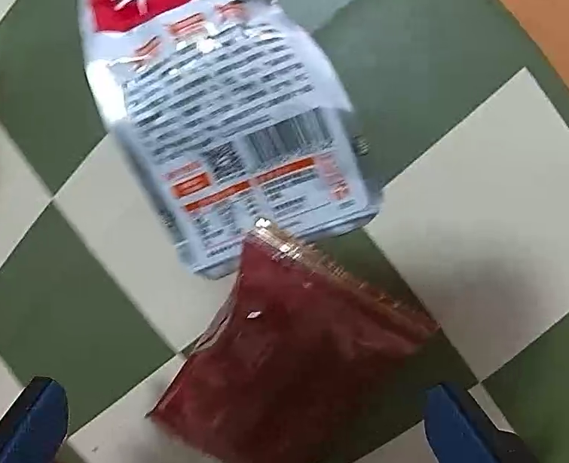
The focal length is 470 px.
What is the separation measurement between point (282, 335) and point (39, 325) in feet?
0.357

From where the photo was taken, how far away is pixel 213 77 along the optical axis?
0.467 ft

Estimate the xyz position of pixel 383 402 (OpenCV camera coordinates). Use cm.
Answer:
(3.7, 6.2, 16.0)

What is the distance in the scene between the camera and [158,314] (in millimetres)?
169

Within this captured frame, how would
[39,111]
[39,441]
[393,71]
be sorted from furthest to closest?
[39,111] > [393,71] > [39,441]

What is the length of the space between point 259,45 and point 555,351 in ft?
0.488

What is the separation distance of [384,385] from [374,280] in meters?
0.040

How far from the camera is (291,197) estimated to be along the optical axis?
0.499ft

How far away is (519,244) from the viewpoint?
0.144 m

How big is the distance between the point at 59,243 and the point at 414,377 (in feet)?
0.479

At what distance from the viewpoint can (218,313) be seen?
163 mm

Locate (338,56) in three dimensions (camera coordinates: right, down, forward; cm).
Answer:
(1.8, -5.7, 14.3)

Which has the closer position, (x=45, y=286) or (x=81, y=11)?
(x=81, y=11)

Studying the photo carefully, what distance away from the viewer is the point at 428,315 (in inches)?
6.00

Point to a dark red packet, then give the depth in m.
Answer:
(294, 352), 0.156 m

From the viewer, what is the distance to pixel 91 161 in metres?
0.164

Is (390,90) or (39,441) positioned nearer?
(39,441)

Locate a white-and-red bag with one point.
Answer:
(226, 88)

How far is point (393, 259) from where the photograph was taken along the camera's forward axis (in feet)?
0.498
